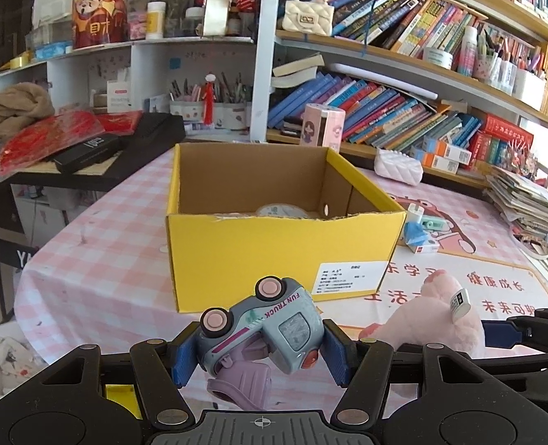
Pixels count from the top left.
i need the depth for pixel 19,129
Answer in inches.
Roughly 29.0 inches
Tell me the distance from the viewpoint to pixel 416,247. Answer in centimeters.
Roughly 45.1 centimeters
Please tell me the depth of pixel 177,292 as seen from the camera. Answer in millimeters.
Roughly 284 millimeters
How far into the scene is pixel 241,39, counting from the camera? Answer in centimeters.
Roughly 72.6 centimeters
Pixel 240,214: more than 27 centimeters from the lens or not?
Yes
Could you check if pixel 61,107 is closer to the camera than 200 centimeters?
Yes
